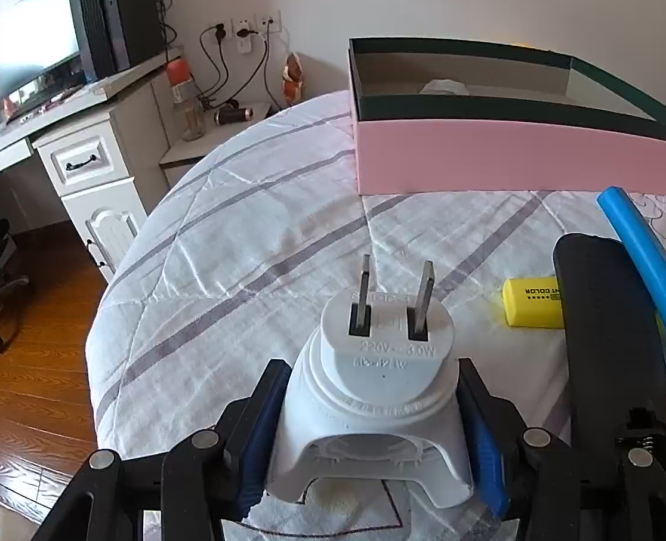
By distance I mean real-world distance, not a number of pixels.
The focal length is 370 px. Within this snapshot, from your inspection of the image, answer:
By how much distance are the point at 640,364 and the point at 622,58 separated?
5.672 ft

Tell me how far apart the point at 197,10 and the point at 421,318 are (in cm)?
137.2

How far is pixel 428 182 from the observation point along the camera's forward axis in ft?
0.666

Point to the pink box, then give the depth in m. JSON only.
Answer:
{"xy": [525, 161], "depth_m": 0.190}

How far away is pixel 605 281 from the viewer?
11.3 cm

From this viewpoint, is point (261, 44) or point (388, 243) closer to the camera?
point (388, 243)

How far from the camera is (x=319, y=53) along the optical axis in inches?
44.04

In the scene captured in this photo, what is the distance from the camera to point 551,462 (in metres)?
0.059

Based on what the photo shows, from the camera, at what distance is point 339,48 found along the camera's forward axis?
1105 millimetres

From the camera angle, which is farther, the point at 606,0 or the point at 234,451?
the point at 606,0

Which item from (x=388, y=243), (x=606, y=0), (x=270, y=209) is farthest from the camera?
(x=606, y=0)

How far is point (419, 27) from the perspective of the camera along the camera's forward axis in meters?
1.046

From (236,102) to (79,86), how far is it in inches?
22.39

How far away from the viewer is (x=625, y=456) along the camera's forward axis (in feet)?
0.178

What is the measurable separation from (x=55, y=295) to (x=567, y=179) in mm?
1707

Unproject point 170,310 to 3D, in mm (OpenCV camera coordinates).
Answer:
(-73, 18, 152)

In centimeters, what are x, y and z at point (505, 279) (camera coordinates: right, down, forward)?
(7.5, 0.4, 14.9)

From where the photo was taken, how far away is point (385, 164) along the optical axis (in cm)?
19.6
